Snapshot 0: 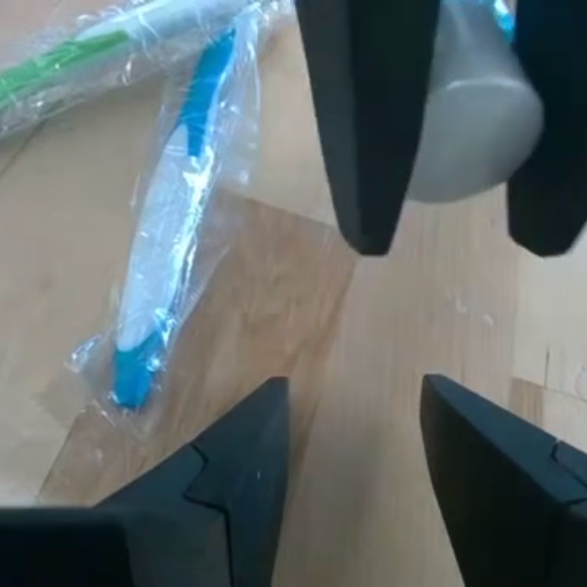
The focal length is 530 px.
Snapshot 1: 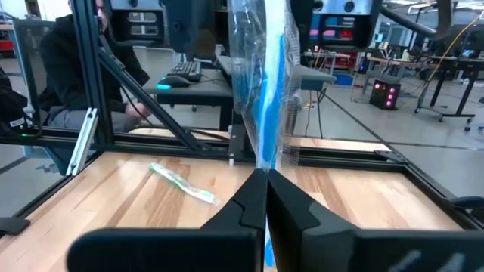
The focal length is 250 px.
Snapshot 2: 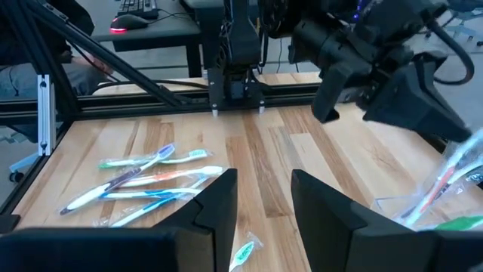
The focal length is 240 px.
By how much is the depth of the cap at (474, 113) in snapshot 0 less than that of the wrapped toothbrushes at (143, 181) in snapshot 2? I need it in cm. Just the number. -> 32.3
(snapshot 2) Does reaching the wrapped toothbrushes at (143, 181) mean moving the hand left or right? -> left
